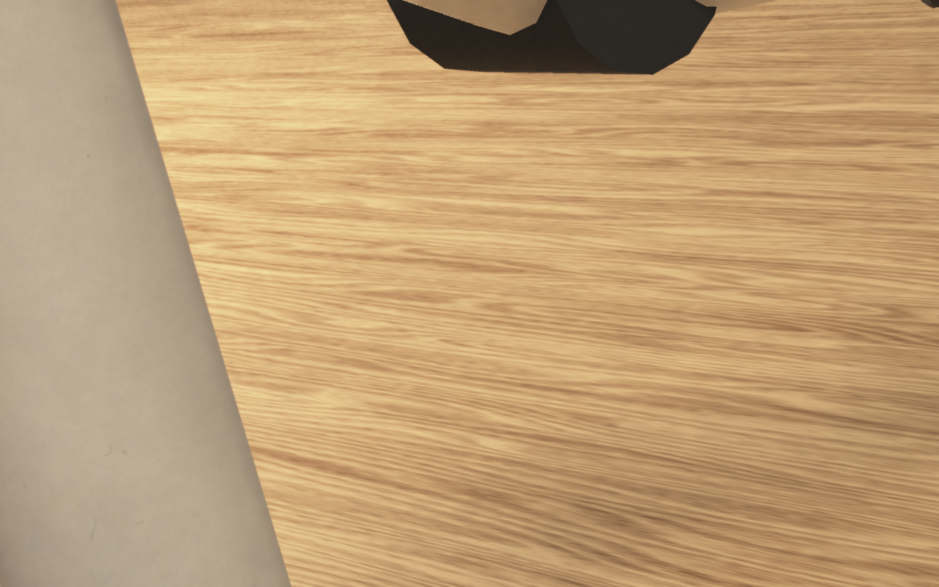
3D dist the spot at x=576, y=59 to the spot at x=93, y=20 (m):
0.270
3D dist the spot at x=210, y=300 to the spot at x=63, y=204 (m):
0.992
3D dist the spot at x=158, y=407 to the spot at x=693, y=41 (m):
0.301
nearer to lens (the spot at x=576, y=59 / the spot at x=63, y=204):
spot at x=63, y=204
